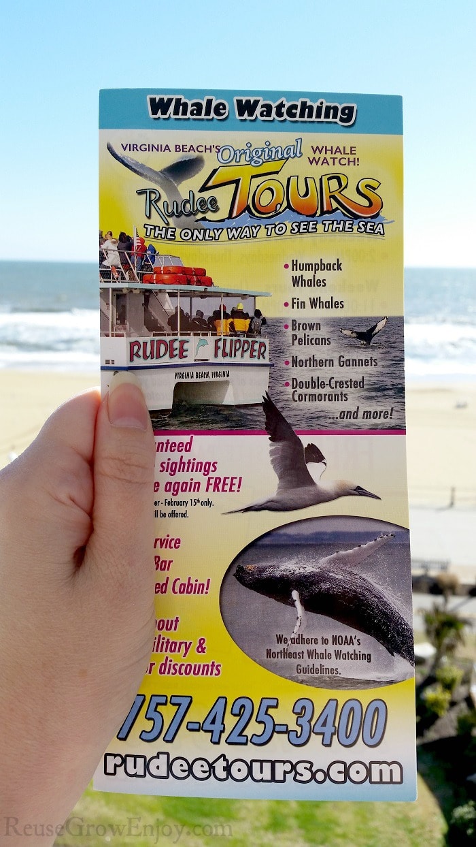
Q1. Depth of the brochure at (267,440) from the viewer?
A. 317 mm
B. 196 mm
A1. A

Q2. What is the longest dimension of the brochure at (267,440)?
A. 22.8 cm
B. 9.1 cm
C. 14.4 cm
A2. A

